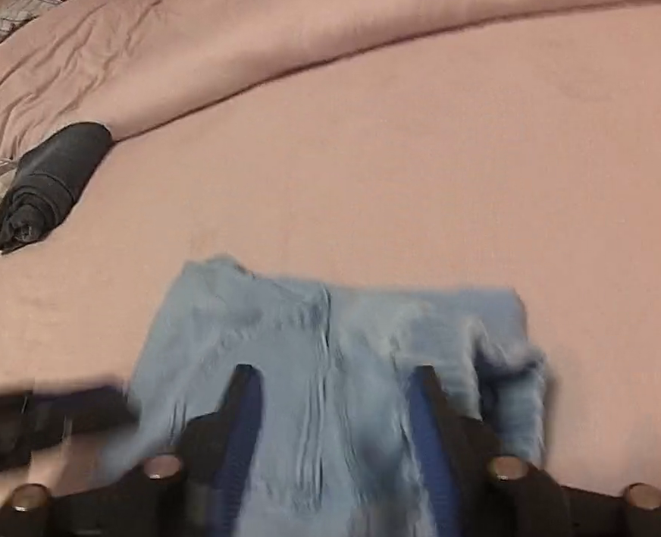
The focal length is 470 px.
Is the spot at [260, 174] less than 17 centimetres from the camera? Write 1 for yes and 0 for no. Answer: 0
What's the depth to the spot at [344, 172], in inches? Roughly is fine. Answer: 13 inches
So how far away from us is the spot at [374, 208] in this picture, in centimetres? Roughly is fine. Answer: 29 centimetres
